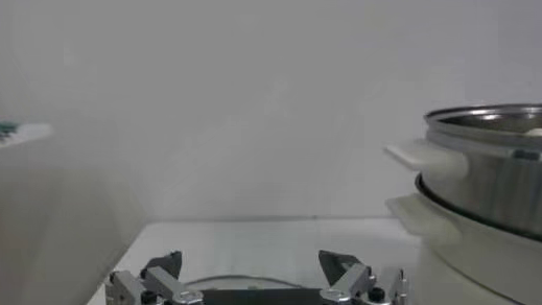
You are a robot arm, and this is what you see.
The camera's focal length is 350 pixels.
- the handle located at 426,158 overall length: 7.6 cm.
- the handle located at 426,158 camera depth: 29.5 cm.
